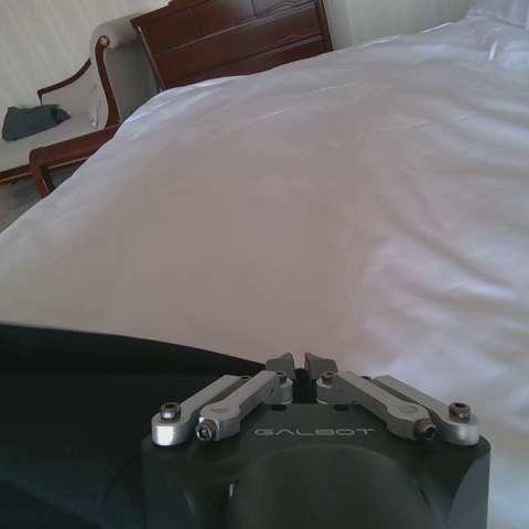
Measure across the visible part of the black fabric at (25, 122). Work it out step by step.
Physical span ≈ 42.5 cm
Edges: (4, 124), (64, 120)
Span in the image = √((64 − 4)² + (124 − 120)²) = 60 px
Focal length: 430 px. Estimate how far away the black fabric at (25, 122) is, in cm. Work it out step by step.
Distance from the camera = focal length × physical span / span in the image = 430 × 42.5 / 60 = 304.6 cm
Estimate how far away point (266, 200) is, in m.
0.56
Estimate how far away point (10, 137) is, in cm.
320.6
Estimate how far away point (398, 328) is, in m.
0.34
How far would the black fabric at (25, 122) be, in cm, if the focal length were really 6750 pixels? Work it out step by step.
Distance from the camera = focal length × physical span / span in the image = 6750 × 42.5 / 60 = 4781.2 cm
